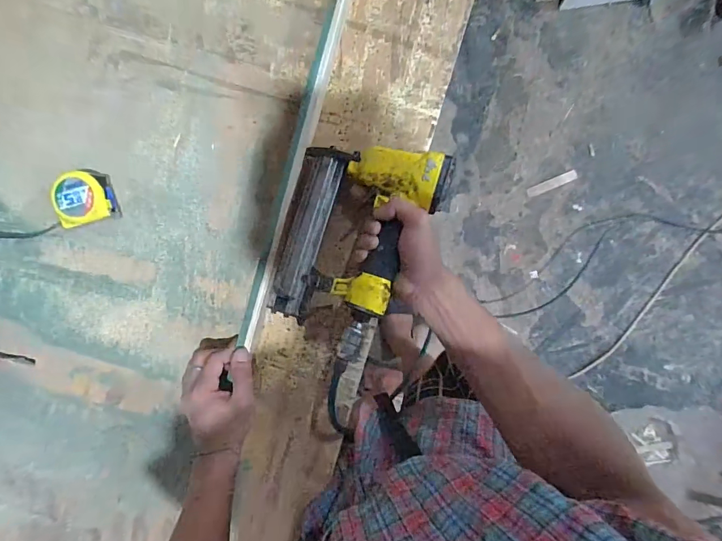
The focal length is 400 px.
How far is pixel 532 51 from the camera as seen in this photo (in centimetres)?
129.4

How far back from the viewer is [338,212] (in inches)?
20.42

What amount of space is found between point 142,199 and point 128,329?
0.18m

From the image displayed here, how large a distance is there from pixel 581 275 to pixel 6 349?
1.45m

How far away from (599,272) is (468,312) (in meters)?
1.13

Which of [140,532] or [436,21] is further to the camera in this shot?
[140,532]

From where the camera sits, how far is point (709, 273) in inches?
53.21

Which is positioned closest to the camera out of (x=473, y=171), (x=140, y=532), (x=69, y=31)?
(x=69, y=31)

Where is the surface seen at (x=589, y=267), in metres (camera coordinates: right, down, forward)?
(0.734, -0.012, 1.327)

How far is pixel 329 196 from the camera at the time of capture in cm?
47.9

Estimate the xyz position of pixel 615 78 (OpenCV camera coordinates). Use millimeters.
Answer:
(845, -640, 1346)

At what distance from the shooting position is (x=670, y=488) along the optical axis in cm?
148.7

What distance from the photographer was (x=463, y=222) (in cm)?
132.4

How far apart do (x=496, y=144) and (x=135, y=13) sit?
3.611ft

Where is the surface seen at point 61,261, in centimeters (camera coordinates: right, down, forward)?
(-40.3, -1.3, 52.9)

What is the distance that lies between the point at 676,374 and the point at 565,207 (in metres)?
0.65

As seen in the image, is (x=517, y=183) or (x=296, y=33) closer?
(x=296, y=33)

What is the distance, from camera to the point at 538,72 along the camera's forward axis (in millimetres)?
1303

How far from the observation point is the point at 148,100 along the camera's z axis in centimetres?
50.4

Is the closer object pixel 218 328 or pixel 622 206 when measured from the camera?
pixel 218 328

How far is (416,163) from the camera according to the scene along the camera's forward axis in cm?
45.6

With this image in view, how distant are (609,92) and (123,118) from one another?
4.832 ft

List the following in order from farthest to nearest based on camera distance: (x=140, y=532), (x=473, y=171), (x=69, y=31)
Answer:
(x=473, y=171), (x=140, y=532), (x=69, y=31)
